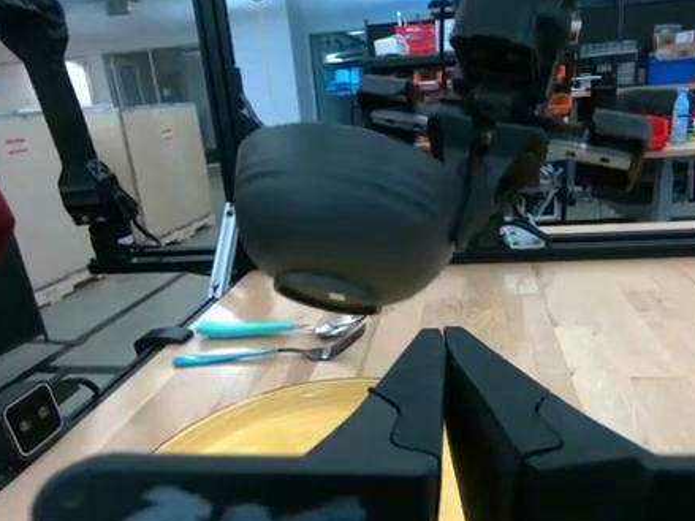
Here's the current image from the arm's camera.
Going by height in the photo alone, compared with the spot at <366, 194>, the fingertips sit lower.
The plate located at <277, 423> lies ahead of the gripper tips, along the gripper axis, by 226 millimeters.
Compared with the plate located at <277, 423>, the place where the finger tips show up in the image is higher.
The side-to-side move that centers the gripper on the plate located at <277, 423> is 98 millimeters left.
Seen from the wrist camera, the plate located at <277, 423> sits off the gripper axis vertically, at 199 millimeters down.
